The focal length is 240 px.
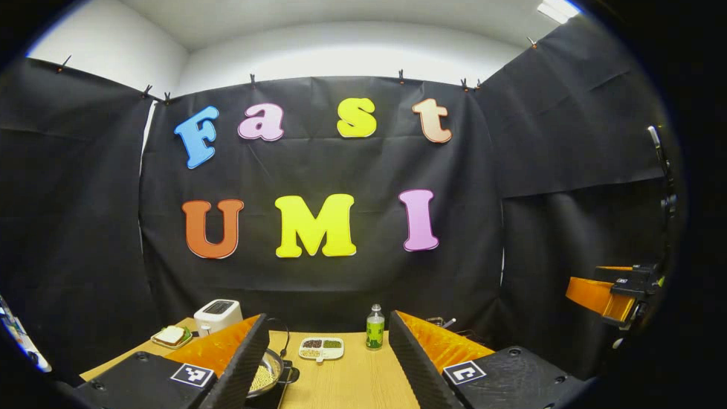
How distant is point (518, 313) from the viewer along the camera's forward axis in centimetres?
78.5

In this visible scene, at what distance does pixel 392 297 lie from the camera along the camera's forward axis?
963mm

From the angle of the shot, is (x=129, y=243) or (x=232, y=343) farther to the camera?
(x=129, y=243)

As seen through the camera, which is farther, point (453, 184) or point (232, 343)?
point (453, 184)

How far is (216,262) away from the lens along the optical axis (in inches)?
33.52

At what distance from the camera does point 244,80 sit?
1.056 meters

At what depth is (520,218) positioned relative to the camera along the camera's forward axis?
880mm

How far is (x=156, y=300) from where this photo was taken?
2.422 ft

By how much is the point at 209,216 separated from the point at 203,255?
0.200 metres

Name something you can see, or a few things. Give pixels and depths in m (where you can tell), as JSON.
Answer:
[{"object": "sandwich", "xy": [171, 336], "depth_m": 0.494}, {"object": "white toaster", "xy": [218, 314], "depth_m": 0.605}, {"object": "green bottle", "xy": [375, 327], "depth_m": 0.661}, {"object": "steel pot", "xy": [266, 375]}]

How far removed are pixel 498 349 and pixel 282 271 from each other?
1.119 m

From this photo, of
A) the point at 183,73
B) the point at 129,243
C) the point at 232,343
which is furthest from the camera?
the point at 183,73

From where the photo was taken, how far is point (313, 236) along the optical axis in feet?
3.127

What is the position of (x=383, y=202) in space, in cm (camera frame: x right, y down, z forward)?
(8.5, -0.9, 101.6)

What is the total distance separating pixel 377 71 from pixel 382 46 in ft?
0.966

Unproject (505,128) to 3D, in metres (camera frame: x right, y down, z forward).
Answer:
(0.712, -0.428, 0.967)

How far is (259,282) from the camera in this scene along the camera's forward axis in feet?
2.865

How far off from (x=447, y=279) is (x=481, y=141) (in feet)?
2.564
